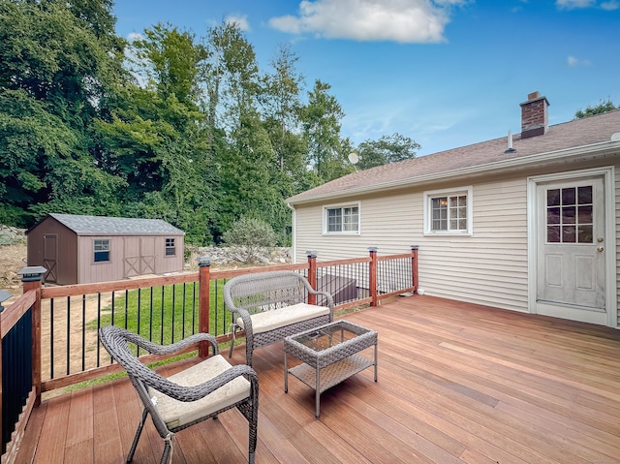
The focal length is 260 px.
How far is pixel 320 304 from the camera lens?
422cm

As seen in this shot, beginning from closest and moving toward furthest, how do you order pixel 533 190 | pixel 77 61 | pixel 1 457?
1. pixel 1 457
2. pixel 533 190
3. pixel 77 61

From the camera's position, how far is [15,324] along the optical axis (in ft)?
5.14

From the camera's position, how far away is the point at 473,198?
16.6 ft

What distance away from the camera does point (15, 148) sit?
11.9 m

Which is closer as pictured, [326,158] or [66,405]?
[66,405]

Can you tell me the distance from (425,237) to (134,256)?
10.8 meters

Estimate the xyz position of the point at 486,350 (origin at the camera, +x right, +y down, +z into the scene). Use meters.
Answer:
(2.05, 1.37, 3.00)

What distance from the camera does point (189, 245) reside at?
14.6 metres

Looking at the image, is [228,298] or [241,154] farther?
[241,154]

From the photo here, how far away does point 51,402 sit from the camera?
6.71 feet

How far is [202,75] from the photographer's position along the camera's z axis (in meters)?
16.1

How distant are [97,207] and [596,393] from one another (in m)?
17.8

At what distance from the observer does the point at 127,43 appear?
15.1 metres

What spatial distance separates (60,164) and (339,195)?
14353 mm

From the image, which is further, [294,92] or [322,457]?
[294,92]

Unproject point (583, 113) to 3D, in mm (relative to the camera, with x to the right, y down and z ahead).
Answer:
(17153, -7408, 16188)

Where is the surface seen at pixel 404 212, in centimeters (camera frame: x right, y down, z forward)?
(225, -46, 614)

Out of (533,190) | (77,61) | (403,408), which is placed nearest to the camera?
(403,408)

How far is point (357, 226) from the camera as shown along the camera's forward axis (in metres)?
7.29

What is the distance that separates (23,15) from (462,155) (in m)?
19.6

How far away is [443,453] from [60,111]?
19521mm

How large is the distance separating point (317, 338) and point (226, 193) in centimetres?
1490
